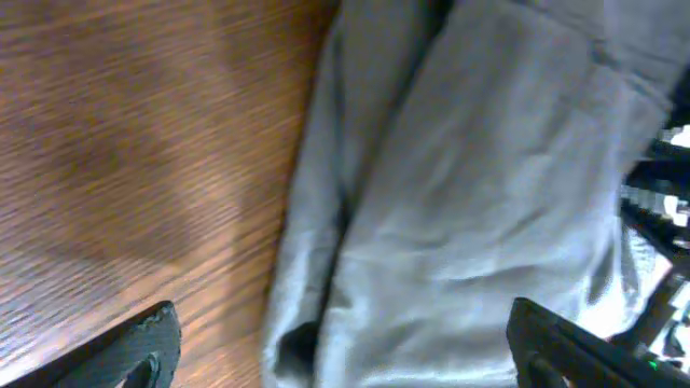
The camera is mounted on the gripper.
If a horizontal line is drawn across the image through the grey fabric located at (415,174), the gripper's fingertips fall below it.
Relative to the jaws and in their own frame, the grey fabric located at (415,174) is 2.8 cm right, 2.0 cm up and 5.5 cm forward.
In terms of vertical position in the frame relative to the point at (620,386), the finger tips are further up.
